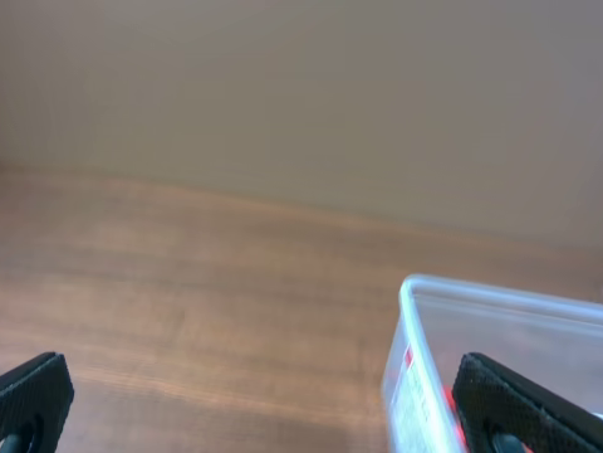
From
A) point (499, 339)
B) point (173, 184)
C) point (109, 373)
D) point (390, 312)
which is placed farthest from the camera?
point (173, 184)

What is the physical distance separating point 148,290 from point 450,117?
461 mm

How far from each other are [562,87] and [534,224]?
206 mm

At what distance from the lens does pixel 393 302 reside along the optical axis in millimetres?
451

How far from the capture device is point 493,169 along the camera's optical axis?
0.62 meters

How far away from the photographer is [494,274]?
546 millimetres

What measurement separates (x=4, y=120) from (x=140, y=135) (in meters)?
0.22

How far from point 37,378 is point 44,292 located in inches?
13.63

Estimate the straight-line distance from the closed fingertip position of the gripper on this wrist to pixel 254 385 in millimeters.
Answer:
242

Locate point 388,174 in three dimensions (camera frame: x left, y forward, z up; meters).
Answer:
(-0.130, 0.629, 0.079)

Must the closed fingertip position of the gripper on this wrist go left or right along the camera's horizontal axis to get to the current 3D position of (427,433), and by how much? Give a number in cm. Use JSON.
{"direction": "right", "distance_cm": 6.8}

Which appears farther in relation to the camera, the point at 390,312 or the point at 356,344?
the point at 390,312

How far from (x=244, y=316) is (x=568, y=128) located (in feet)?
1.71

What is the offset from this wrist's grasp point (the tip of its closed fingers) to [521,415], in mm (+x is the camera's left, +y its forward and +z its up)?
(-48, -20, 1)

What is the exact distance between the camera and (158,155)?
0.62m

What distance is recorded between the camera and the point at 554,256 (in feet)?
2.06

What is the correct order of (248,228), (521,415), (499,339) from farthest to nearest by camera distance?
(248,228) > (499,339) > (521,415)

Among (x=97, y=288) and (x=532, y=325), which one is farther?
(x=97, y=288)

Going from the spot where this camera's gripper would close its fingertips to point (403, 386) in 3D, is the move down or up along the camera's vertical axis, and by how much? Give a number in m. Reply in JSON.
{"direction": "down", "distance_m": 0.063}

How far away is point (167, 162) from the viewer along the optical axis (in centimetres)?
62.3

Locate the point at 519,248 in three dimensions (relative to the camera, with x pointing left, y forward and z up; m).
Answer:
(-0.321, 0.630, -0.033)

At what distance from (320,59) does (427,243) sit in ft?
0.97

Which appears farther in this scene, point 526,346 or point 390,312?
point 390,312

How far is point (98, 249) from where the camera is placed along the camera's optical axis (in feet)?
1.46

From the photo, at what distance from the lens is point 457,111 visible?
0.58 meters

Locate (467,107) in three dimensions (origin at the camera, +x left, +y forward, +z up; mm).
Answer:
(-228, 582, 164)

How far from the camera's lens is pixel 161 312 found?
371mm
